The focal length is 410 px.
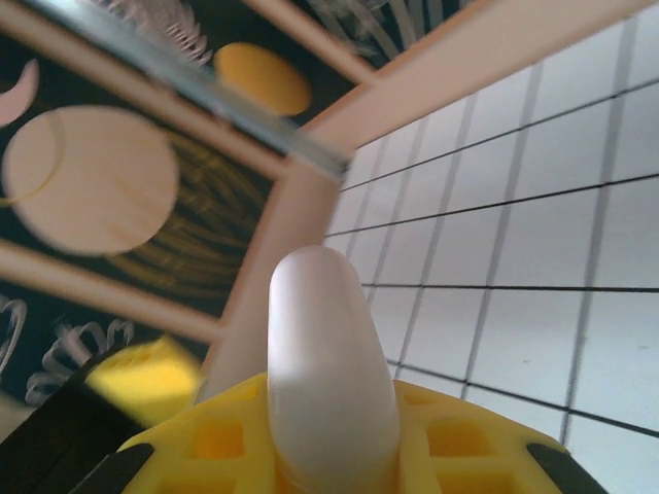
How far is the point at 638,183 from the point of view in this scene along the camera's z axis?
13.34 inches

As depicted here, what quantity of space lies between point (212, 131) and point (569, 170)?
623mm

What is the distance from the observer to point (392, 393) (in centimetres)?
7.1

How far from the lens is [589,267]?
34.5 cm

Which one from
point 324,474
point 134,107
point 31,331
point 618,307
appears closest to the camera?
point 324,474

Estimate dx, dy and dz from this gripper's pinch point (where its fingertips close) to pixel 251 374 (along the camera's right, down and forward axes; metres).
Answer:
(-0.151, 0.201, 0.686)

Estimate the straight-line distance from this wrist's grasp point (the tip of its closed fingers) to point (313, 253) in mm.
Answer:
34

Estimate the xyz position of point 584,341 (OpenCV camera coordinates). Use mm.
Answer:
(205, 72, 324)

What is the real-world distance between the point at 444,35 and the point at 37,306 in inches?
27.93

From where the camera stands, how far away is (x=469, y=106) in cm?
58.2

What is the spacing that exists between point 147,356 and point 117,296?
1.812ft

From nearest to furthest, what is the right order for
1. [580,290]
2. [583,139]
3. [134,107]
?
1. [580,290]
2. [583,139]
3. [134,107]

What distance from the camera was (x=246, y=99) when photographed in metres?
0.792

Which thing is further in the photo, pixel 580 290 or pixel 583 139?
pixel 583 139

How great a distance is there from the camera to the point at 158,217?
725mm

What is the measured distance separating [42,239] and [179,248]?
208 mm

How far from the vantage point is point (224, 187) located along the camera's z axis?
79.2 centimetres

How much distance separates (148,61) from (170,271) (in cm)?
37.8

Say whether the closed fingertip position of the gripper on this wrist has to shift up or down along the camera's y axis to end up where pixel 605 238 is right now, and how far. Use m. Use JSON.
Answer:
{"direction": "up", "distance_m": 0.046}

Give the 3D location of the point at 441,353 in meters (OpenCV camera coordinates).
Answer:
(0.121, 0.111, 0.440)

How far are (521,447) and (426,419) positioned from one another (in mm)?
15

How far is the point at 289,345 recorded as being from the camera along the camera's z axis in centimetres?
7.5

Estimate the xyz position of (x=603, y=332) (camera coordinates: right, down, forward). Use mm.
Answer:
(215, 64, 314)

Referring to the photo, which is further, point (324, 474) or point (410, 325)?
point (410, 325)

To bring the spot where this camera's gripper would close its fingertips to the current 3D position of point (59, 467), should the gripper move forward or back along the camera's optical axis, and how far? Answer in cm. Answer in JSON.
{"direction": "forward", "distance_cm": 8.9}

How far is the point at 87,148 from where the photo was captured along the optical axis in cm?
67.6

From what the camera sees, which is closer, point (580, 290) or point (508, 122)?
point (580, 290)
